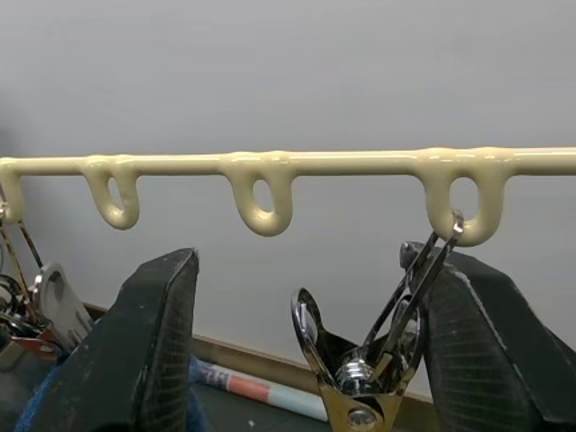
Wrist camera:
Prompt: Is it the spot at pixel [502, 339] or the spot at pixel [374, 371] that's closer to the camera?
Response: the spot at pixel [502, 339]

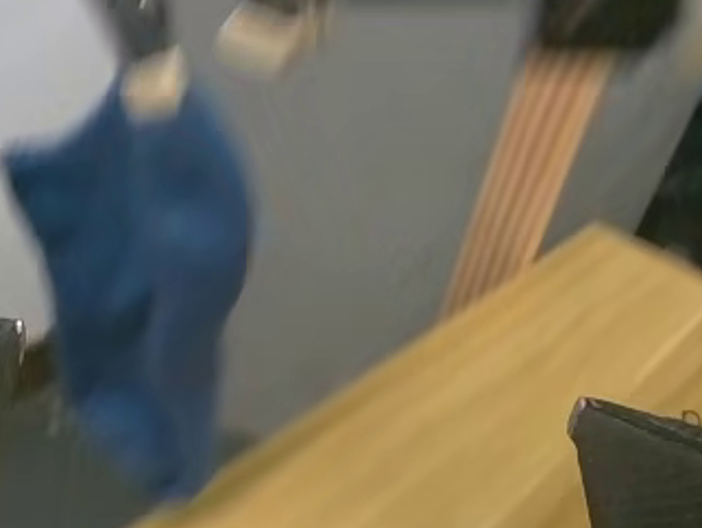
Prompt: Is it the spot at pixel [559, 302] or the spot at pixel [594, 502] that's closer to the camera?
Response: the spot at pixel [594, 502]

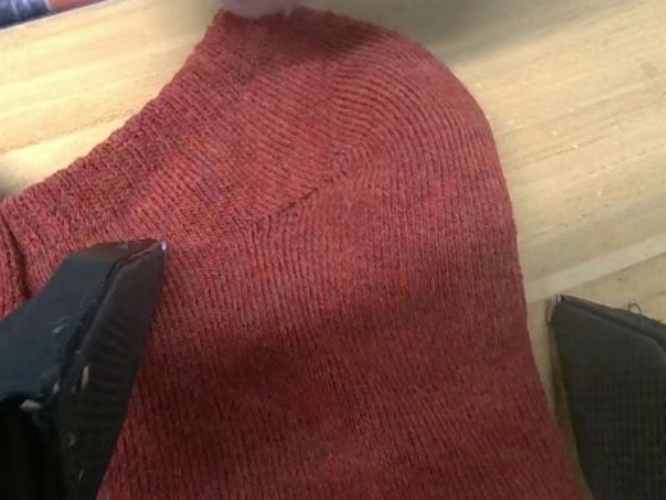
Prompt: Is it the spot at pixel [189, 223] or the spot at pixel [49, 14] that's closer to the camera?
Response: the spot at pixel [189, 223]

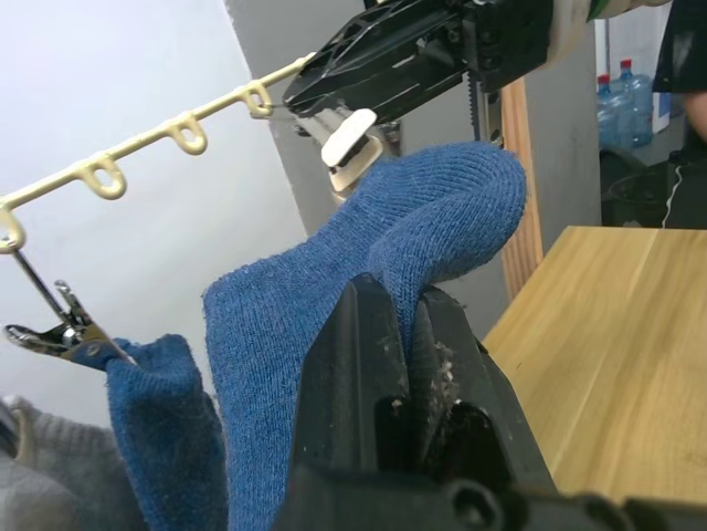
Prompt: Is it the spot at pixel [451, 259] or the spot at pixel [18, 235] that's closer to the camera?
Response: the spot at pixel [451, 259]

